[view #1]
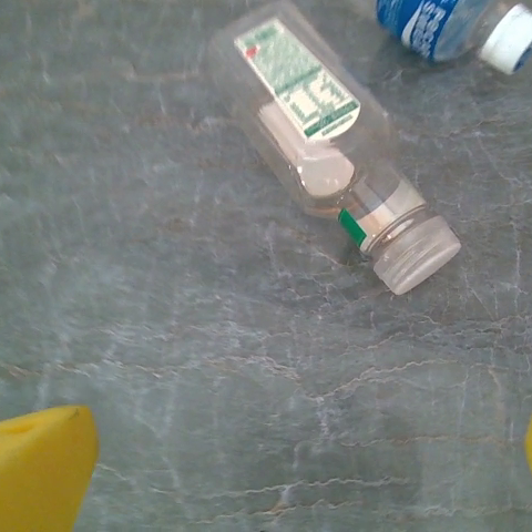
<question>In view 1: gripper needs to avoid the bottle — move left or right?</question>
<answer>Left.</answer>
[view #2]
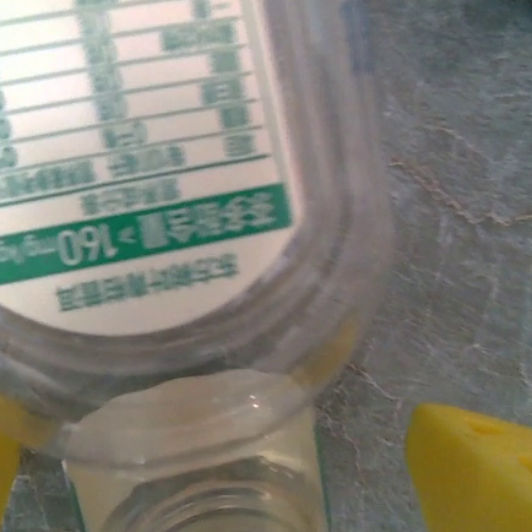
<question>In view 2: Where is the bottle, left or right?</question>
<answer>Left.</answer>
